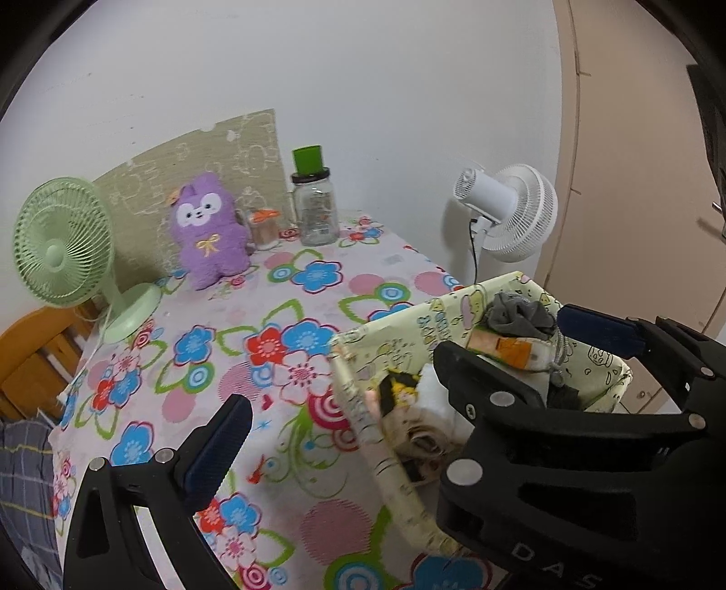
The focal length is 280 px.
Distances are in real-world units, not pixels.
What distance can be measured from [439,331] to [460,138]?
0.699m

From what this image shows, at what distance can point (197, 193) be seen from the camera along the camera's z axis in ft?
1.394

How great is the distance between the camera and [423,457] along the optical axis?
188 mm

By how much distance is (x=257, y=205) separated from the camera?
21.43 inches

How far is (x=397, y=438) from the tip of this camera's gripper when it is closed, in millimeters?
66

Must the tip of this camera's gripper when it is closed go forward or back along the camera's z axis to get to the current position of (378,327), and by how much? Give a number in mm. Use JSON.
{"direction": "forward", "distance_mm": 71}

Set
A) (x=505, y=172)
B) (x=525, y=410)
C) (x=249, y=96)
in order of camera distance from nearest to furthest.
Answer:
(x=525, y=410) → (x=249, y=96) → (x=505, y=172)

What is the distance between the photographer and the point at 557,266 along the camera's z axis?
1022 mm

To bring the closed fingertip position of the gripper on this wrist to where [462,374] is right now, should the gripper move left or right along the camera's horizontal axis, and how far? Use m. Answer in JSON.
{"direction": "right", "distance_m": 0.034}

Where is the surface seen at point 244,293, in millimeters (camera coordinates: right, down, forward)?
(-196, -38, 422)

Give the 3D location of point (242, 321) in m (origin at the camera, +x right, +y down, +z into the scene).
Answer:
(-0.176, 0.005, 0.371)

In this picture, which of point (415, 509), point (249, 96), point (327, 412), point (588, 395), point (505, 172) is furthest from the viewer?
point (505, 172)

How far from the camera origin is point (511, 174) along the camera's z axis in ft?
2.046

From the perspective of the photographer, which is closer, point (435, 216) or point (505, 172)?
point (505, 172)

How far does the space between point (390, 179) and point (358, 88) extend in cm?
25.4

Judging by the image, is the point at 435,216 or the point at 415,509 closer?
the point at 415,509

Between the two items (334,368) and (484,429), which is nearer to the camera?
(484,429)

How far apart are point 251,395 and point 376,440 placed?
0.635 ft

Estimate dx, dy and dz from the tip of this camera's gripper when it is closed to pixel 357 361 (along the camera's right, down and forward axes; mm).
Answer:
(-6, -1, 79)

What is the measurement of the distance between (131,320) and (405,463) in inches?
20.08

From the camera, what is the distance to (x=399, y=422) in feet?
0.584

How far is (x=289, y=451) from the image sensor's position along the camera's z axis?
22.9cm

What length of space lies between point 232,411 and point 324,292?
32.0cm

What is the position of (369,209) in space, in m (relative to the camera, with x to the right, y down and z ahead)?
(0.009, -0.273, 0.676)

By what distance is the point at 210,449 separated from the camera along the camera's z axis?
7.3 cm

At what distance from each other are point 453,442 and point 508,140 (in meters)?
0.952

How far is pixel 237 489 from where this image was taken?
19.9 cm
